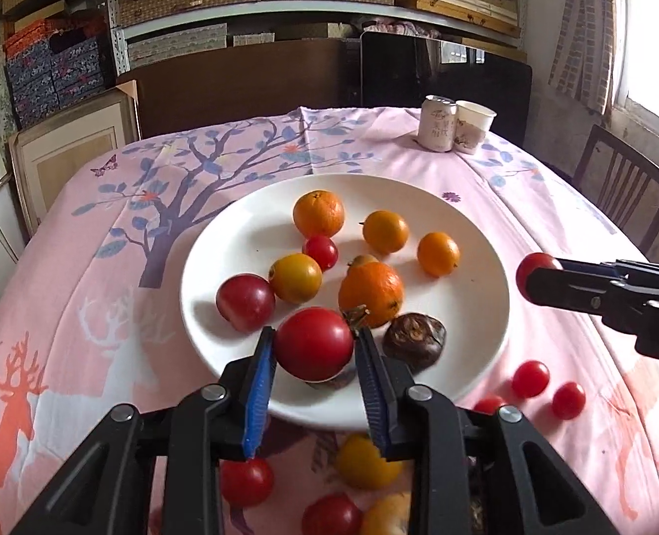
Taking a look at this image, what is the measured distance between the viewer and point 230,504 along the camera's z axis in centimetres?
13.0

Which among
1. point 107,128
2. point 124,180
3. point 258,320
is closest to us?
point 258,320

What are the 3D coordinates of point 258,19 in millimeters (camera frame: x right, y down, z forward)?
(-269, -986, 887)

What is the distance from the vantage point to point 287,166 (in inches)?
16.36

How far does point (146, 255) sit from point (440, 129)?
46.7 centimetres

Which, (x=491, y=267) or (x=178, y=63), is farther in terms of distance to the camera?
(x=178, y=63)

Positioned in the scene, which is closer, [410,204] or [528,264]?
[528,264]

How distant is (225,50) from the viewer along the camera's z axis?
34.22 inches

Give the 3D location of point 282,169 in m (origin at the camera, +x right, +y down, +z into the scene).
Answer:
(-0.065, -0.139, 0.410)

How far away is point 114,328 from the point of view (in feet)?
0.673

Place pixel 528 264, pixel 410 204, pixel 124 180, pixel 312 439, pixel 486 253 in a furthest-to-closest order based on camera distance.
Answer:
pixel 124 180, pixel 410 204, pixel 486 253, pixel 312 439, pixel 528 264

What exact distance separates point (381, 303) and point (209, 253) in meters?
0.147

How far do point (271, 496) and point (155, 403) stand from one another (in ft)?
0.326

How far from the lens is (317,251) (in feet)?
0.793

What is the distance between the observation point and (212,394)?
7.5 centimetres

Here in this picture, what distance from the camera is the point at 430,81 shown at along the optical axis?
1.044m

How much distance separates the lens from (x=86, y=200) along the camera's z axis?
1.133ft

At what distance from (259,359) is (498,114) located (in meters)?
1.606

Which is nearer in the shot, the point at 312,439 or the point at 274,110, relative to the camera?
the point at 312,439

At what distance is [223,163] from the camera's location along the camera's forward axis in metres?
0.426

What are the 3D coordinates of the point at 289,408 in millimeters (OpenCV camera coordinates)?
(-21, 75, 149)

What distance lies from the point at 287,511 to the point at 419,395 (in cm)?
12.6

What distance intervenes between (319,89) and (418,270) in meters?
1.065
